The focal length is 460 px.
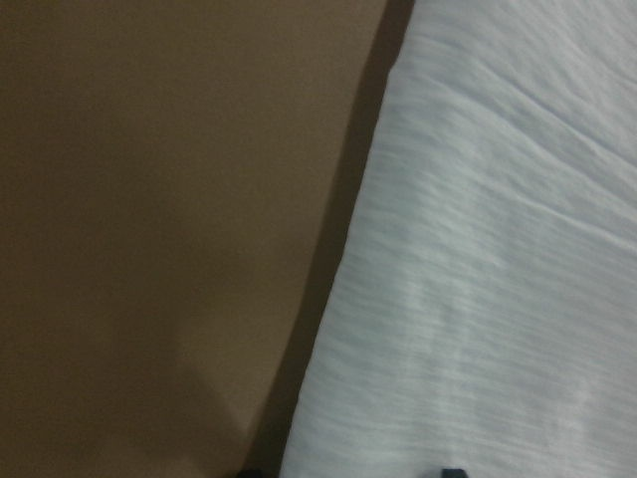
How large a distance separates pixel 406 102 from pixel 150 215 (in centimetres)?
8.3

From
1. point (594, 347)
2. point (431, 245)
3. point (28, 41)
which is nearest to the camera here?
point (28, 41)

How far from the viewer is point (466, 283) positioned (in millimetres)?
155

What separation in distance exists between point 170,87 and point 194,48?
0.012 metres

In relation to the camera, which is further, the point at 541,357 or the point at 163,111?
the point at 541,357

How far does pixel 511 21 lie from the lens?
0.494 feet

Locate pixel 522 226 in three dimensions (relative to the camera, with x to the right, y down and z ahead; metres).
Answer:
(0.070, -0.005, 0.160)

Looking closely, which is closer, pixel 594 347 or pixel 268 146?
pixel 268 146

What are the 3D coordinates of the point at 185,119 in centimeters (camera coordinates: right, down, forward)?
(-3.6, -3.3, 12.5)

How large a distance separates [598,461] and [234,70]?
0.195 meters

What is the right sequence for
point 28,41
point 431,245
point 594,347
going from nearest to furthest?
1. point 28,41
2. point 431,245
3. point 594,347

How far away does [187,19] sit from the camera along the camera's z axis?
12.2 cm

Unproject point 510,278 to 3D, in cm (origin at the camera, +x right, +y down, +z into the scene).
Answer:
(6.7, 1.3, 16.2)

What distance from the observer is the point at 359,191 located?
142 mm

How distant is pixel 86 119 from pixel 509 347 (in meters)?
0.151

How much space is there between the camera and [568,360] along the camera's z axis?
0.173 m

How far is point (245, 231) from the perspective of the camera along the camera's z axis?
0.133 metres

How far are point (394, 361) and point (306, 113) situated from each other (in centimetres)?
8.2

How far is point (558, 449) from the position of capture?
0.174m

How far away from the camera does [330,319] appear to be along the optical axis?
0.467 ft

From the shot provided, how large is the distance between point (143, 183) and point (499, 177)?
11.2 cm

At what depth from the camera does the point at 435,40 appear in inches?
5.65

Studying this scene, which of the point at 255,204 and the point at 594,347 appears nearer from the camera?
the point at 255,204
